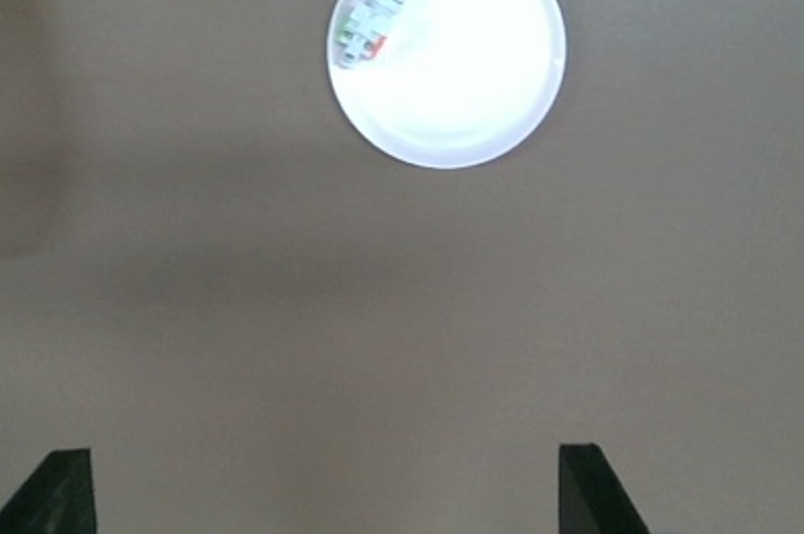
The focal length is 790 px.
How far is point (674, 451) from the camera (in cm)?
66.8
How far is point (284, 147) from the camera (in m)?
0.660
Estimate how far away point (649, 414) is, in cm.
66.5
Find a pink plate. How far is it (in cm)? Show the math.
Pixel: (466, 62)
Endpoints: (327, 49), (566, 49)
Apparent size = 566 − 327 = 239 px
Actual size ≈ 18.7 cm
Distance from the camera = focal length × actual size ÷ apparent size = 790 × 18.7 ÷ 239 = 61.8 cm
